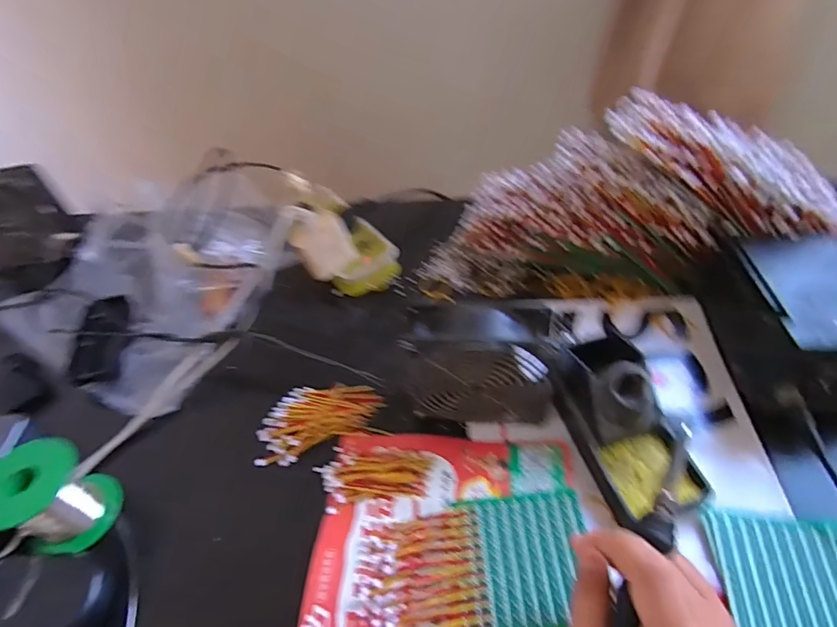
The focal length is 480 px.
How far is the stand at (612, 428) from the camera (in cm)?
39.3
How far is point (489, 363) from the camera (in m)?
0.385
